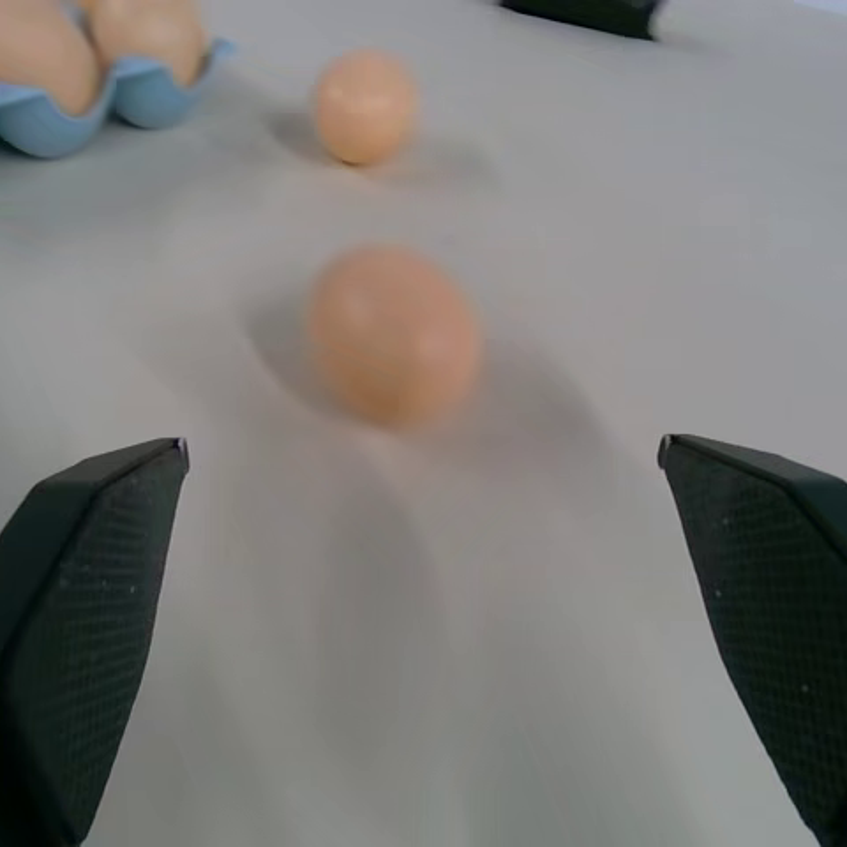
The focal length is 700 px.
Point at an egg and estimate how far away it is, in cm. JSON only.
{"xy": [392, 330], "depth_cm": 15.8}
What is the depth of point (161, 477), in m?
0.093
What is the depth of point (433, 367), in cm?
16.1
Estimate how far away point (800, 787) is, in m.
0.069
